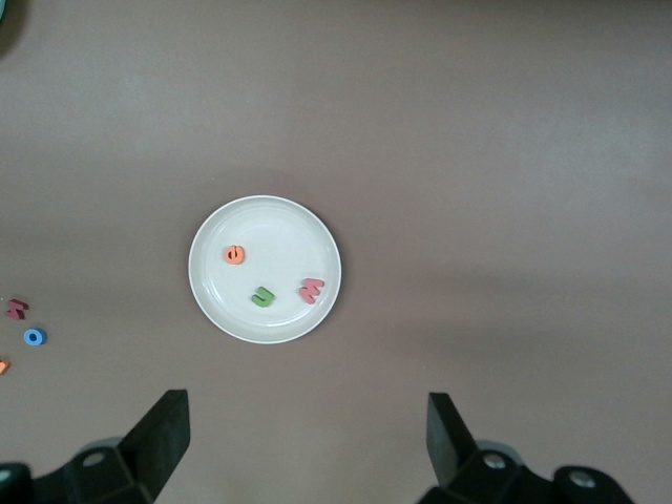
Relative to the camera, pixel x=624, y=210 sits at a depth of 21.2 inches.
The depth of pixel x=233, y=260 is 21.3 inches.
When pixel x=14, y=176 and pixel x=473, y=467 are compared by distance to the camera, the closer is pixel x=473, y=467.
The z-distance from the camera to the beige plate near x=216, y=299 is 21.8 inches.
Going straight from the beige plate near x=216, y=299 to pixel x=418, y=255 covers 11.0 inches.
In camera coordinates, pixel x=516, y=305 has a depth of 22.1 inches.
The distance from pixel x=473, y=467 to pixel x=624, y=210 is 22.4 inches.
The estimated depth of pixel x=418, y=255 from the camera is 21.6 inches.
